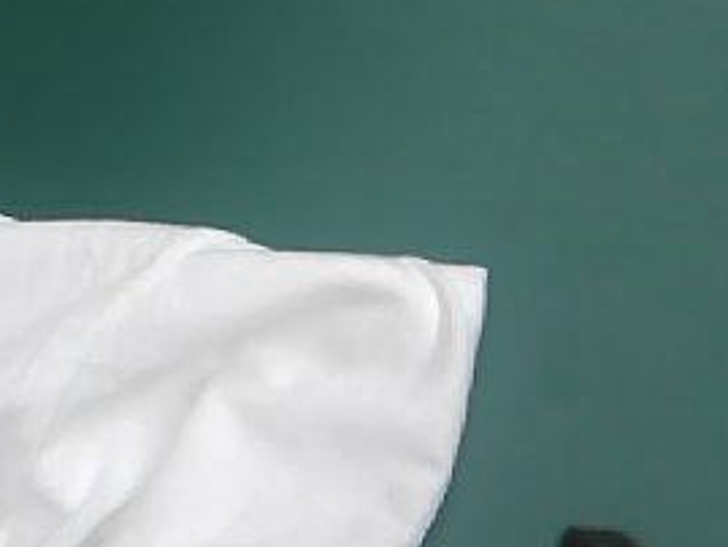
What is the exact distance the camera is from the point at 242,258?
36.0 centimetres

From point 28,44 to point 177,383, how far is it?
0.12 m

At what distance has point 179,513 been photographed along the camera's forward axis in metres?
0.34

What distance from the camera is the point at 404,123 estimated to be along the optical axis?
1.271ft

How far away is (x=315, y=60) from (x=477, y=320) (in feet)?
0.31

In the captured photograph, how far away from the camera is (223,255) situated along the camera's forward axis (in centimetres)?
36.1

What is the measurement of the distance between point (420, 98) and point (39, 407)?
140 mm

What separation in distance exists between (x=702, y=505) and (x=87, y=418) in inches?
6.32

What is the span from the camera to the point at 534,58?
393 millimetres

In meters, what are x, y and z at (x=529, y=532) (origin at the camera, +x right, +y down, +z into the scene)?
(0.042, 0.067, 0.353)

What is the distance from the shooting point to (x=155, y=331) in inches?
14.01

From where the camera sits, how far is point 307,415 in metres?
0.35

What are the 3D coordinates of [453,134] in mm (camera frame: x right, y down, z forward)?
(25, -40, 386)

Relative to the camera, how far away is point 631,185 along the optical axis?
381mm

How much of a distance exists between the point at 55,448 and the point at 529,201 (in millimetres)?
147

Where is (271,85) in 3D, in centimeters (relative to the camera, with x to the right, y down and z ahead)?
(-2.7, -5.5, 39.2)

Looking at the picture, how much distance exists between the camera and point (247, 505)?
0.34m
